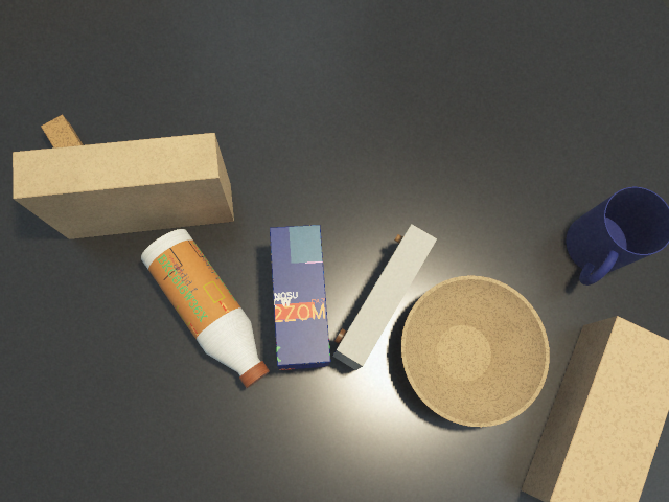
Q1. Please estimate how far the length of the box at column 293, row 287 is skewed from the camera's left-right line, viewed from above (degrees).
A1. 85 degrees

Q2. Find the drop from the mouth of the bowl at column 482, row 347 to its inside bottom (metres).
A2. 0.049 m

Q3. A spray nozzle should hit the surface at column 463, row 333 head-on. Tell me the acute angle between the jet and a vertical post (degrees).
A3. 0 degrees

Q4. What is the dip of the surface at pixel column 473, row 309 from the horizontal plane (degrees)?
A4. 45 degrees

